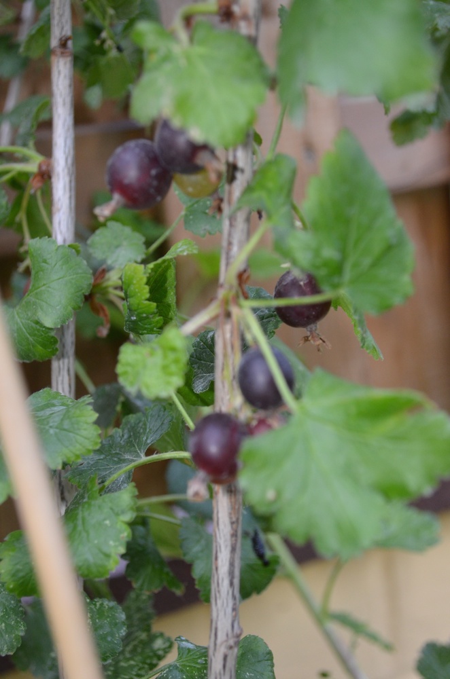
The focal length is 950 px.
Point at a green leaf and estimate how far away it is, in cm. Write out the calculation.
Pixel: (353, 232)
Opposite edges: (339, 134), (368, 340)
Size in pixels = sqrt((368 - 339)^2 + (340 - 134)^2) = 208 px
Physical size: about 4.1 cm
Distance from the camera = focal length * physical size / size in pixels = 950 * 4.1 / 208 = 18.7 cm
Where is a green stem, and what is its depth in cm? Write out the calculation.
Pixel: (270, 359)
Opposite edges: (244, 309), (296, 411)
Size in pixels = sqrt((296 - 244)^2 + (411 - 309)^2) = 114 px
Physical size: about 2.2 cm
Distance from the camera = focal length * physical size / size in pixels = 950 * 2.2 / 114 = 18.3 cm
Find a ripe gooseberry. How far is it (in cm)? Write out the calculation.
Pixel: (217, 446)
Opposite edges: (216, 483), (218, 413)
Size in pixels = sqrt((218 - 216)^2 + (483 - 413)^2) = 70 px
Physical size: about 1.4 cm
Distance from the camera = focal length * physical size / size in pixels = 950 * 1.4 / 70 = 19.0 cm
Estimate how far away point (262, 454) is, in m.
0.178
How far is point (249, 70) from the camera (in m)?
0.182
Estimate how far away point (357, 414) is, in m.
0.179
